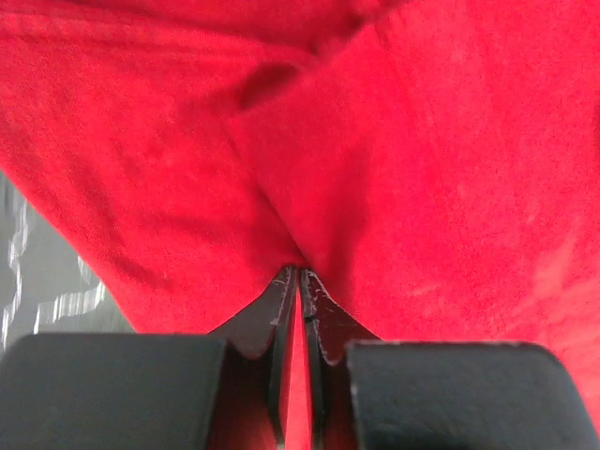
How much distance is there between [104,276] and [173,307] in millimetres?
29

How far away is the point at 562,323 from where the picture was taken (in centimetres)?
16.4

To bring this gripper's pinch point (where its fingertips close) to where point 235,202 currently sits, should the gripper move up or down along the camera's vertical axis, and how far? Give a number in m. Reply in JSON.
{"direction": "up", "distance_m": 0.029}

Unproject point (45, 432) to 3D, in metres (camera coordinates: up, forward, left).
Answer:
(-0.017, 0.029, 0.021)

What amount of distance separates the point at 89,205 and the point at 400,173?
0.110m

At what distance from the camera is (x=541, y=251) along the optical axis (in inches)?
5.68

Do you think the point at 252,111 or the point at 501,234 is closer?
the point at 252,111

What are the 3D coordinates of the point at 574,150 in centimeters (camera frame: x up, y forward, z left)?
(2.8, 12.9, -9.8)

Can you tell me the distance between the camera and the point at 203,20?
10.7 centimetres

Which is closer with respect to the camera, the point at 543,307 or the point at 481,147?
the point at 481,147

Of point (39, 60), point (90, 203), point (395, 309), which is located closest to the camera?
point (39, 60)

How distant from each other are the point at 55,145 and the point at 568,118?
171mm

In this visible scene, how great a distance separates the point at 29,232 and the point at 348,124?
0.408 ft

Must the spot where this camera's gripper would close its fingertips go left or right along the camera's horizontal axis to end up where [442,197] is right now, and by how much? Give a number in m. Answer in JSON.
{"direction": "right", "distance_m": 0.053}

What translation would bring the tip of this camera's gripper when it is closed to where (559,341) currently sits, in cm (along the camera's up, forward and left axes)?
(-3.4, 2.1, -12.3)

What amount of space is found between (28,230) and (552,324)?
0.222 m

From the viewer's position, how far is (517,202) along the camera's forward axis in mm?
136

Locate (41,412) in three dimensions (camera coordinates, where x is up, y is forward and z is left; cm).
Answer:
(-1.5, 3.0, 2.2)

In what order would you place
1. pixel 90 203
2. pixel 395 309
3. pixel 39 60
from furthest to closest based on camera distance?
pixel 395 309 > pixel 90 203 > pixel 39 60

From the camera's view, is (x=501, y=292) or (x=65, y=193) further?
(x=501, y=292)

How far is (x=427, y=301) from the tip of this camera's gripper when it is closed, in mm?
55

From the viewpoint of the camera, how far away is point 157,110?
0.377 ft

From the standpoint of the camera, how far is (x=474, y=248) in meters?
0.141

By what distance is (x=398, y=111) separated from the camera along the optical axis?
122 millimetres

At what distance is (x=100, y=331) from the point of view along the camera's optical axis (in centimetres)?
15.7

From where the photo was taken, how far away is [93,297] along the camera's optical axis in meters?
0.150

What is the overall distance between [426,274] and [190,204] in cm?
9.3
